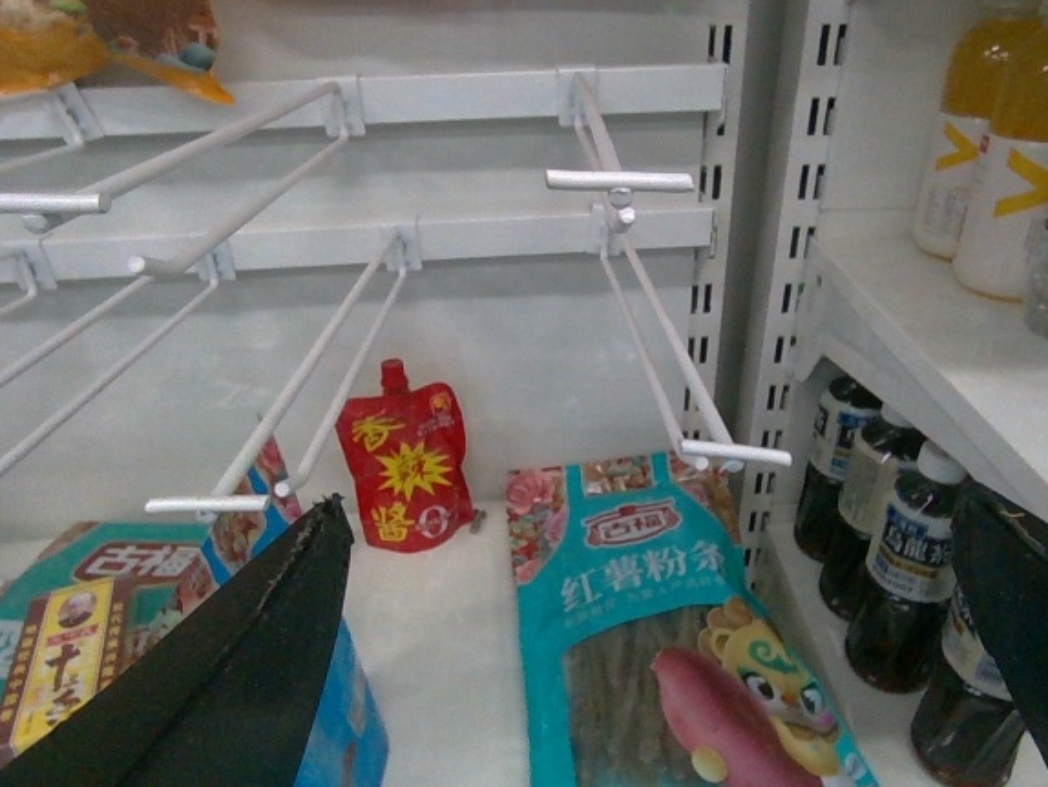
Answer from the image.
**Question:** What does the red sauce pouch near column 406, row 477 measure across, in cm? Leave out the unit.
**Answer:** 9.3

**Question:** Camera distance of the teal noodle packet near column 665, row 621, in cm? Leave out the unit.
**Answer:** 49.4

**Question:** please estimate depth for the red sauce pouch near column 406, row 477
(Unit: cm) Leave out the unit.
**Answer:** 59.1

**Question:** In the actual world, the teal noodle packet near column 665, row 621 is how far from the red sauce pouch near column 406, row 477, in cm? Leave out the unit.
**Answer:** 23.5

